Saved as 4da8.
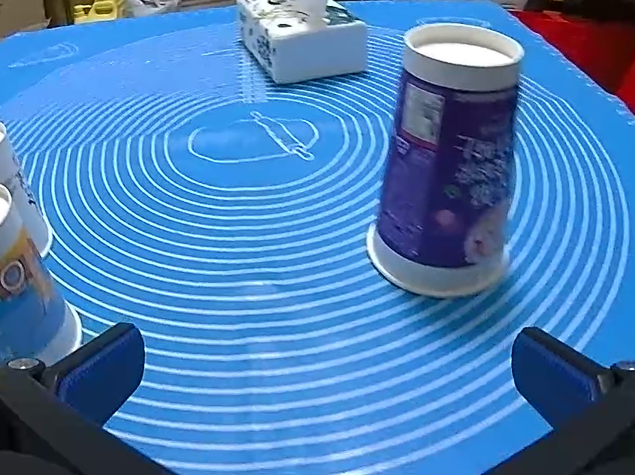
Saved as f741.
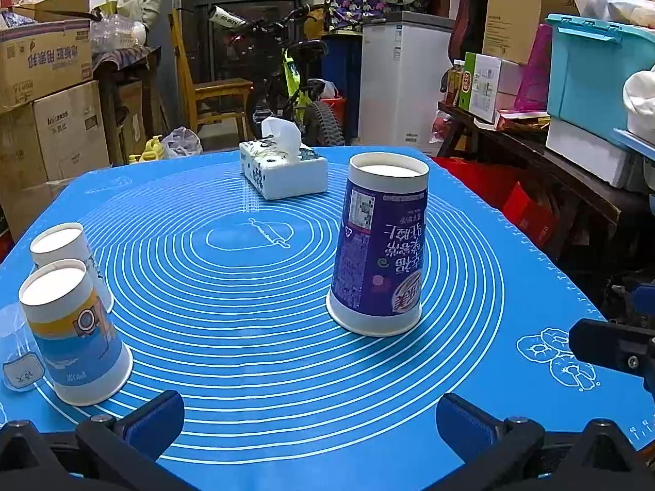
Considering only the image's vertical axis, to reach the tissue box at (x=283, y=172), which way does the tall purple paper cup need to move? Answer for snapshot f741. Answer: up
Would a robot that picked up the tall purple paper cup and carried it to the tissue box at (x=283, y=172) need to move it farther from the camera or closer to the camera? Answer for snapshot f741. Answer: farther
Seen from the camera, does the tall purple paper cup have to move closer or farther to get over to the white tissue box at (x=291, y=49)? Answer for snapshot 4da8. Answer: farther
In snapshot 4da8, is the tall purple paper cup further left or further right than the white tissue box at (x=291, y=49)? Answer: right
